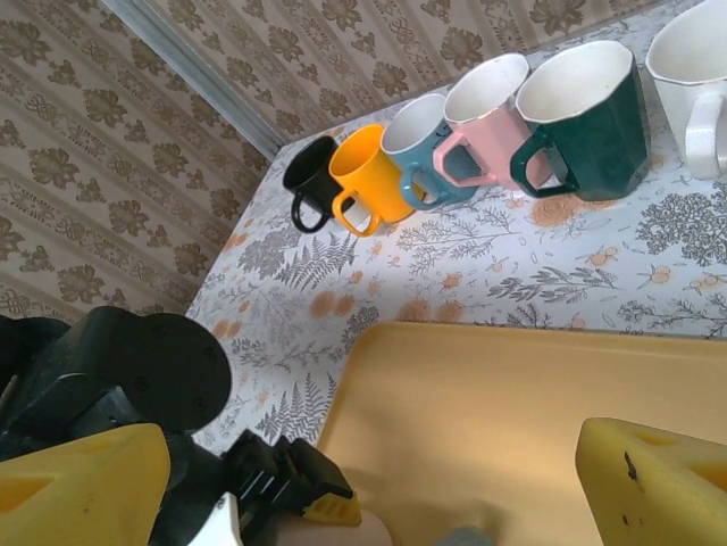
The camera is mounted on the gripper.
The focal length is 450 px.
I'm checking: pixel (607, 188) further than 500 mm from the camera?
No
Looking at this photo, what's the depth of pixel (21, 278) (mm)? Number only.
679
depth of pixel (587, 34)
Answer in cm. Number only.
53.1
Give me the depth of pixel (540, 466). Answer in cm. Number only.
30.0
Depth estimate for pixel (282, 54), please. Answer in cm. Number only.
79.2
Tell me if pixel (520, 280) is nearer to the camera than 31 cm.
No
